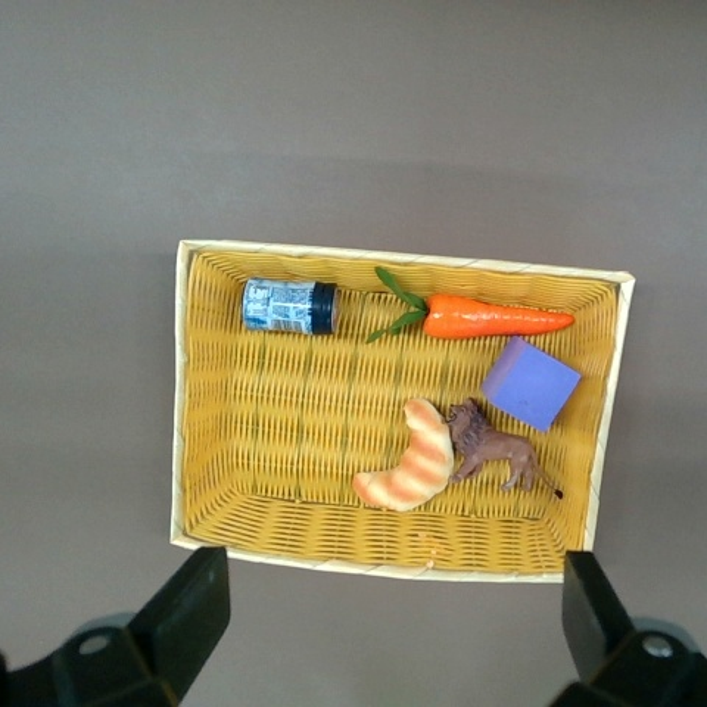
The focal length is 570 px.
(1) On which side, left or right, of the fingers is the yellow basket at 187,441?
Solution: left
(2) Along the direction of approach, how far does the yellow basket at 187,441 lie ahead of the tips?
Solution: 348 millimetres
